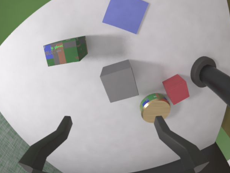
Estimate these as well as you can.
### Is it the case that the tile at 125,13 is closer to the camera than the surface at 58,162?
Yes

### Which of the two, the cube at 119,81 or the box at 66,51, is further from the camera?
The cube sits farther back.

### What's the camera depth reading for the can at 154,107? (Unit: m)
I'd estimate 0.292 metres.

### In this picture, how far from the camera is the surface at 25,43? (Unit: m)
Around 0.247 metres.

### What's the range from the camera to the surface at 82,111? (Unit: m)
About 0.344 metres from the camera.

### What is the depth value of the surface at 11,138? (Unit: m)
It's 0.382 metres away.

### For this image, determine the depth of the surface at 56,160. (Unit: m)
I'd estimate 0.511 metres.

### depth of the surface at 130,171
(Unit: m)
About 0.546 metres.

